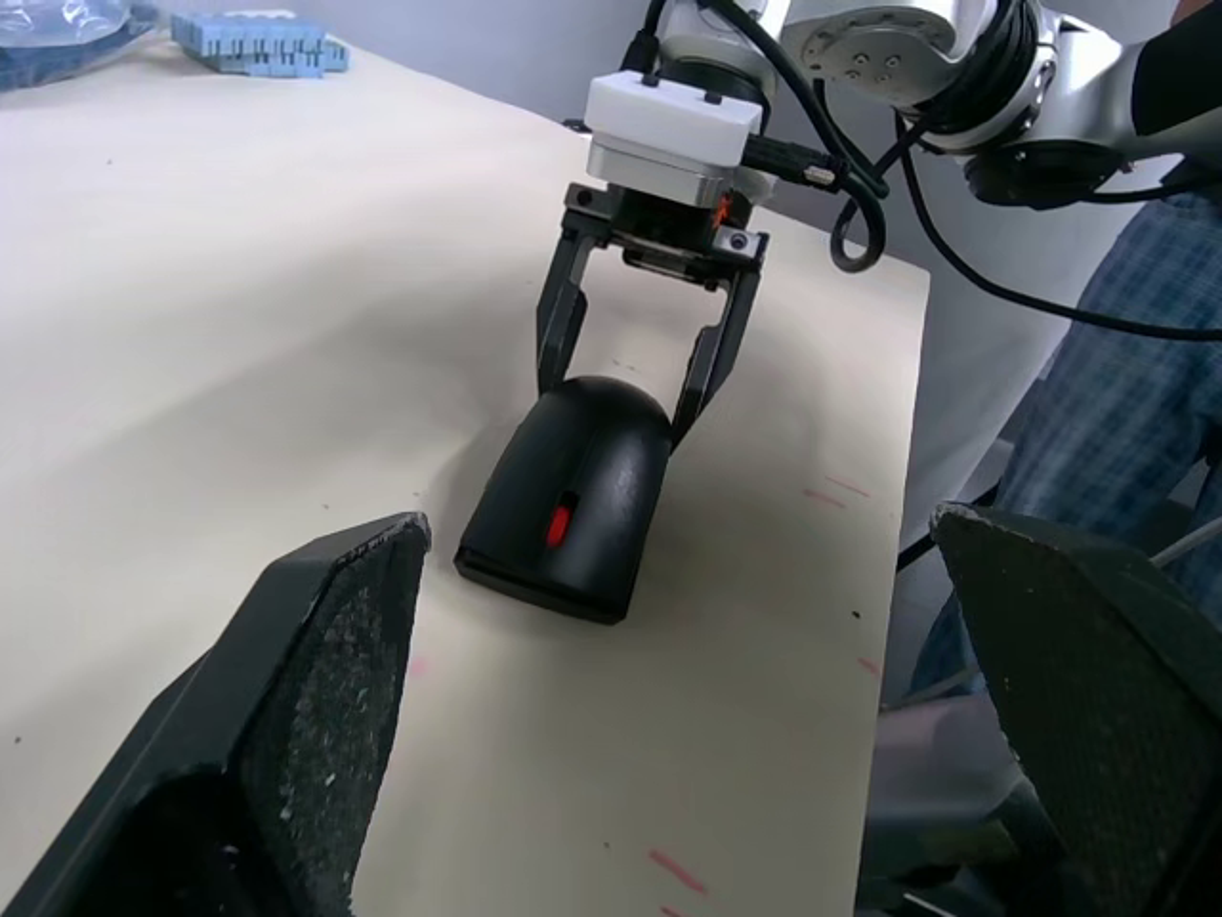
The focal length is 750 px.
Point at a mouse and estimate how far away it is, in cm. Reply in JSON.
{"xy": [554, 539], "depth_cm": 22.3}
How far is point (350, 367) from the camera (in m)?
0.30
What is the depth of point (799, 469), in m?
0.33
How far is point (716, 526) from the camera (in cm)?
28.6
